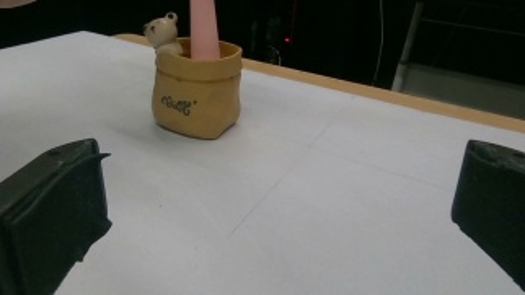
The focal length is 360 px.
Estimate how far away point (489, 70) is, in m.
1.445
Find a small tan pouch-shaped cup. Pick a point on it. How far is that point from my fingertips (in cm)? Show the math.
Where the fingertips would meet: pixel (276, 169), depth ≈ 11.2 cm
Small tan pouch-shaped cup: pixel (194, 98), depth ≈ 30.5 cm
Ahead = object depth - fingertip depth = 30.5 - 11.2 = 19.3 cm
Right of the fingertips ≈ -5.5 cm
Down from the fingertips ≈ -4.6 cm
Total distance = √(ahead² + right² + down²) = √(19.3² + (-5.5)² + (-4.6)²) = 20.6 cm
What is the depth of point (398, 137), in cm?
34.5
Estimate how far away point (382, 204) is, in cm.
25.6
